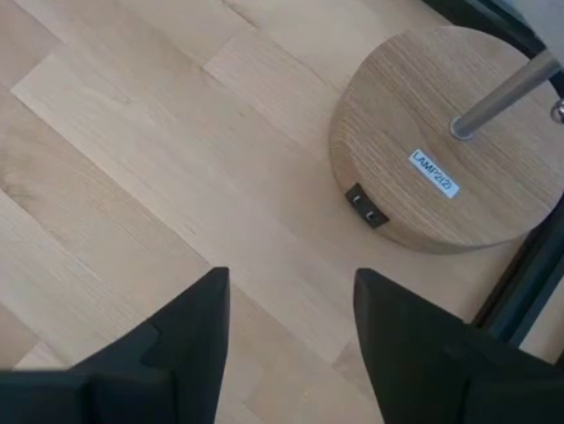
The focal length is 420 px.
Q1. how far from the round wooden disc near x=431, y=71 are the gripper tips right now
Reply in plain English.
A1. From the end effector fingertips to the round wooden disc it is 7.8in.

